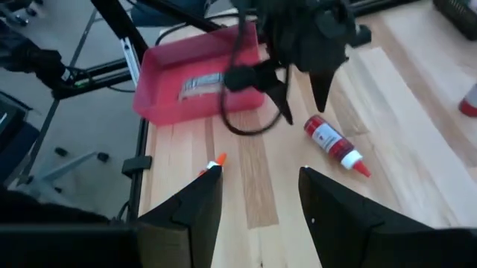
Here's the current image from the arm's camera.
Along the approach axis only, how far from the fingertips to the white cap located at [353, 156]? Reply in plain English. Answer: Only counting the approach direction, the white cap located at [353, 156] is forward of the fingertip plane by 0.215 m.
Along the approach axis only, how far from the fingertips to the bottle located at [332, 141]? Reply in plain English. Answer: Only counting the approach direction, the bottle located at [332, 141] is forward of the fingertip plane by 0.239 m.
From the wrist camera view, is the white cap located at [353, 156] on the gripper's left side? Answer: no
Left or right of the claw is the bottle located at [332, 141]? Reply in plain English. Answer: The bottle located at [332, 141] lies to the gripper's right.
